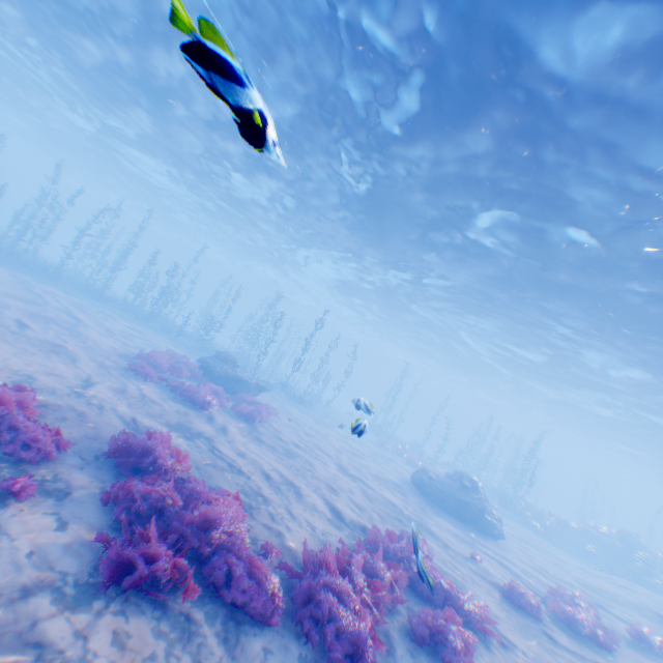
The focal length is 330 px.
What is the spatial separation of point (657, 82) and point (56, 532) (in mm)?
14085

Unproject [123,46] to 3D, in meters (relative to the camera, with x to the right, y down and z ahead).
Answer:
(-10.05, -13.82, 16.05)

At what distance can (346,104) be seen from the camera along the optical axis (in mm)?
12562

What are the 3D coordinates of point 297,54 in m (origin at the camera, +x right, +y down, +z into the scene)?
(-1.18, -9.67, 11.57)

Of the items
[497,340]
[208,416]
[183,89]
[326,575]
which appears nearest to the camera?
[326,575]

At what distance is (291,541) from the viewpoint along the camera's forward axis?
6973 millimetres

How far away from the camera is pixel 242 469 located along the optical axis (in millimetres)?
9195

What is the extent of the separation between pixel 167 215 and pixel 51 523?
53.4 metres

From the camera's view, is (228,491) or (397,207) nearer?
(228,491)

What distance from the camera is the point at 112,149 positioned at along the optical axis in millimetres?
32375

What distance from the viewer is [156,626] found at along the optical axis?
3.81 meters

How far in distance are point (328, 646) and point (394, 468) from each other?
17.8 m

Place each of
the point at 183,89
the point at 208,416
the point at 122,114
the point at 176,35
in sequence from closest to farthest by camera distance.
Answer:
the point at 208,416
the point at 176,35
the point at 183,89
the point at 122,114

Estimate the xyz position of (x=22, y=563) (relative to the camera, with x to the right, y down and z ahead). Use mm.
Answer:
(-3469, 2597, 3719)

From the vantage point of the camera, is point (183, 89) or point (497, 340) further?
point (497, 340)

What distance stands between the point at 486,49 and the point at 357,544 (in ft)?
41.6

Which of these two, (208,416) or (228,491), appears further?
(208,416)

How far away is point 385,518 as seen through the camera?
1137cm

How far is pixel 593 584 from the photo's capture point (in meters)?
16.4

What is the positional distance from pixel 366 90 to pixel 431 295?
17.4 metres

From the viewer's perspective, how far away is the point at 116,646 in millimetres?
3395

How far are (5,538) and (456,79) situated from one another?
1359 cm

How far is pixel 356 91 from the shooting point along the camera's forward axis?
11.8 meters
